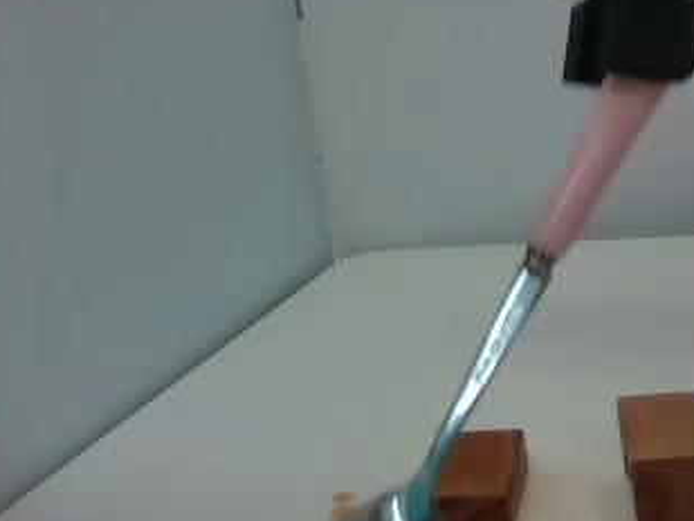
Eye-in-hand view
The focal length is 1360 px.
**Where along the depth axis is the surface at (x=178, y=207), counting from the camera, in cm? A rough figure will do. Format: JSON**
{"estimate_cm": 74}

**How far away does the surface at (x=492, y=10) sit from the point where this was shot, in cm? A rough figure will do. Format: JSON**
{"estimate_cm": 84}

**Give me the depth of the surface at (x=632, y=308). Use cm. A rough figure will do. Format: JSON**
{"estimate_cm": 72}

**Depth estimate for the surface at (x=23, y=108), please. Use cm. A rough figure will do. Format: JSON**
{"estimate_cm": 61}

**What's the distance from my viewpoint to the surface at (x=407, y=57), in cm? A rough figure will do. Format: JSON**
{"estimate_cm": 87}

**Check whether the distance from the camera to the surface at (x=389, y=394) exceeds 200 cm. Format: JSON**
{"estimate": false}

